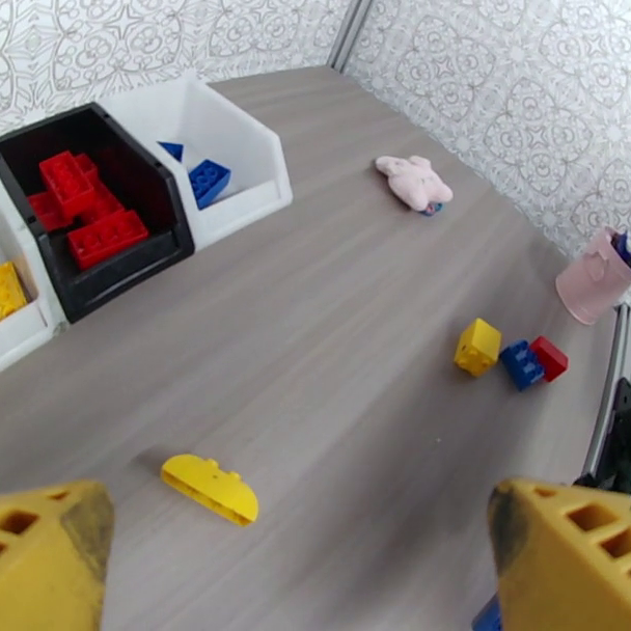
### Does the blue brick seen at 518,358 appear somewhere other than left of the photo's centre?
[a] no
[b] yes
b

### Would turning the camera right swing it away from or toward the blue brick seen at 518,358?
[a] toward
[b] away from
a

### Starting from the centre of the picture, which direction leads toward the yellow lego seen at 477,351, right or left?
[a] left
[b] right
b

